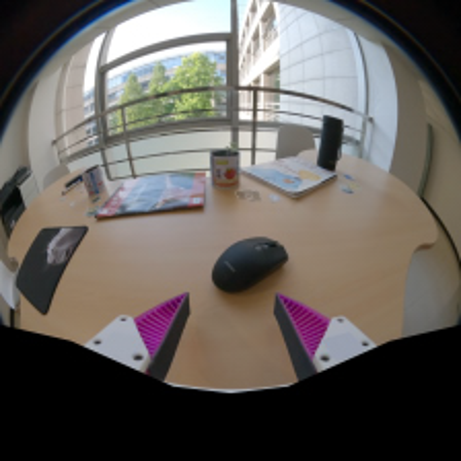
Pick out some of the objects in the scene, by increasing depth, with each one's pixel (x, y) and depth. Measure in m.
black computer mouse: [245, 262], 0.215 m
small can: [223, 163], 0.394 m
magazine: [159, 192], 0.421 m
small can: [93, 178], 0.424 m
magazine: [293, 175], 0.482 m
black cylindrical speaker: [332, 128], 0.486 m
white chair: [291, 138], 1.186 m

